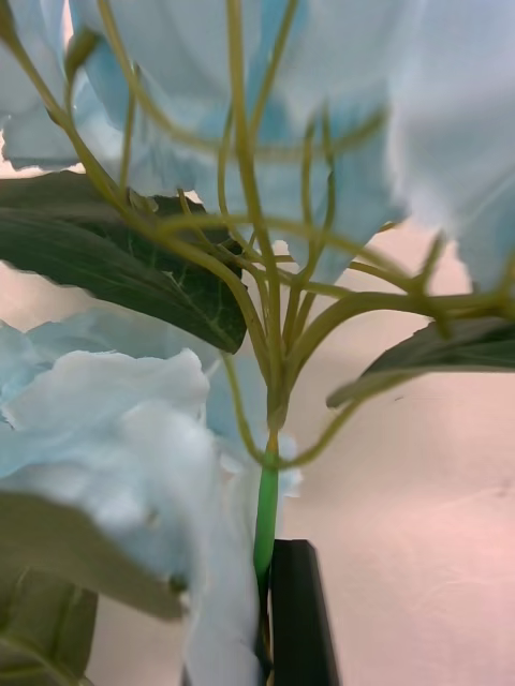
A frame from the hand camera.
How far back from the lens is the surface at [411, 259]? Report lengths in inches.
Approx. 6.3 in
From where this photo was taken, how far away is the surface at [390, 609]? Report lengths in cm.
Approx. 15.4 cm
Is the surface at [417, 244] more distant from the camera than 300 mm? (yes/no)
No
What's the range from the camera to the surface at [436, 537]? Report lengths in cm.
Approx. 15.4 cm
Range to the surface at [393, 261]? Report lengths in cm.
Approx. 15.9 cm
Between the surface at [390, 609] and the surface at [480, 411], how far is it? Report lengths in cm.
Approx. 8.0 cm
